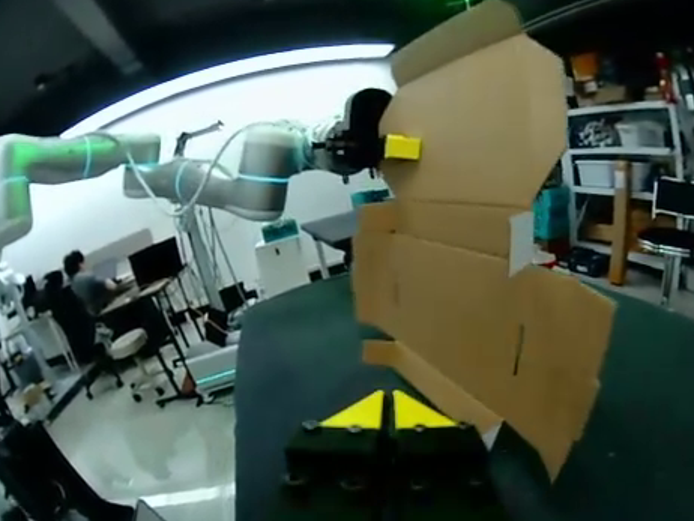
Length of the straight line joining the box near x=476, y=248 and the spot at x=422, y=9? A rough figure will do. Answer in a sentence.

The distance from the box near x=476, y=248 to the spot at x=422, y=9 is 4.1 meters.

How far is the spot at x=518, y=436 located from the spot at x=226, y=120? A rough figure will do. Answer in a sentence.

A string stretched from the spot at x=518, y=436 to the spot at x=226, y=120 would measure 3.5 meters.

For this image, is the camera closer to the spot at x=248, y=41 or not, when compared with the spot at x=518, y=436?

No.

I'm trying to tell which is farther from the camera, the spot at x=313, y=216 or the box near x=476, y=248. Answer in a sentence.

Checking the spot at x=313, y=216 against the box near x=476, y=248, the farther from the camera turns out to be the spot at x=313, y=216.

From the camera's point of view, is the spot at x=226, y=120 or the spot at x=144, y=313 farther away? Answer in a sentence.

Between the spot at x=144, y=313 and the spot at x=226, y=120, the more distant from the lens is the spot at x=226, y=120.

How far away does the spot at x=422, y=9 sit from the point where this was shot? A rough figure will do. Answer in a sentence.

The image puts the spot at x=422, y=9 at a depth of 2.9 meters.

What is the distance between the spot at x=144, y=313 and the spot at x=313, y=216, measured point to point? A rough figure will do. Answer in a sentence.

The segment joining the spot at x=144, y=313 and the spot at x=313, y=216 has a length of 1.9 meters.

